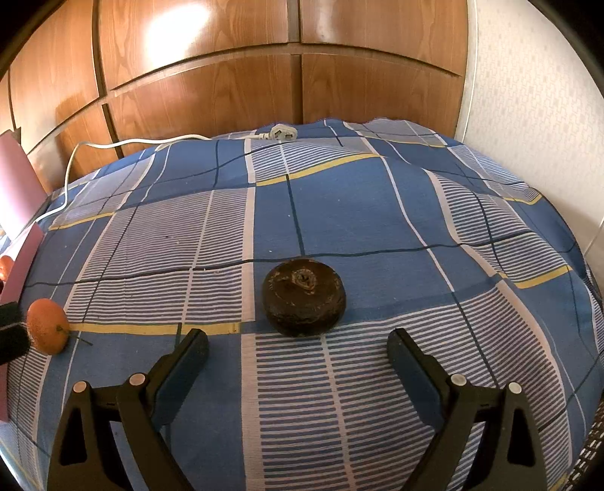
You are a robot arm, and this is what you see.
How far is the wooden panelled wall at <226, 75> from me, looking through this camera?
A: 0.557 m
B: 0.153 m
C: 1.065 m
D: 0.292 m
D: 0.292 m
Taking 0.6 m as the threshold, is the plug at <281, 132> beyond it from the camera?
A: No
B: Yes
A: No
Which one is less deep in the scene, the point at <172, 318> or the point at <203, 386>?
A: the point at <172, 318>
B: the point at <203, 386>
B: the point at <203, 386>
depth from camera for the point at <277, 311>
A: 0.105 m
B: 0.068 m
A: 0.105 m
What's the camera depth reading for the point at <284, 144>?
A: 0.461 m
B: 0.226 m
B: 0.226 m
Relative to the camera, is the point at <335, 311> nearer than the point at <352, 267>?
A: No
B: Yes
B: Yes
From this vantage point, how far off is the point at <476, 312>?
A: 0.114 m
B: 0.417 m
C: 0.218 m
A: 0.114 m
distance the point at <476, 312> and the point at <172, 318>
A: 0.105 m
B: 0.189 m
B: 0.189 m
